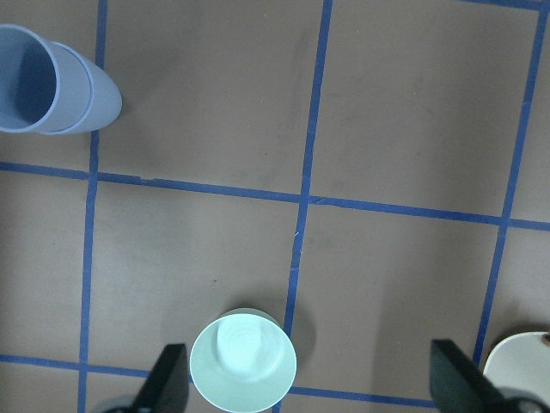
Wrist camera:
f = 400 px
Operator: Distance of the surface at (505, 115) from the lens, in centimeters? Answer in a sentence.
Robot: The surface at (505, 115) sits 45.0 centimeters from the camera.
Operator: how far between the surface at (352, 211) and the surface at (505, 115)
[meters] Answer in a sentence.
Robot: Measured in 3D, the distance from the surface at (352, 211) to the surface at (505, 115) is 0.202 meters.
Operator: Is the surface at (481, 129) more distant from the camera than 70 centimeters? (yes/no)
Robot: No
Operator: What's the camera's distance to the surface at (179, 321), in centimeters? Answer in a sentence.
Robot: Relative to the camera, the surface at (179, 321) sits at a depth of 48.7 centimeters.
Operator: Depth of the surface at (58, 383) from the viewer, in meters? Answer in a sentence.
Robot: The distance between the lens and the surface at (58, 383) is 0.499 meters.
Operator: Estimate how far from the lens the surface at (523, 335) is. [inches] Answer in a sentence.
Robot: The surface at (523, 335) lies at roughly 18.8 inches from the camera.
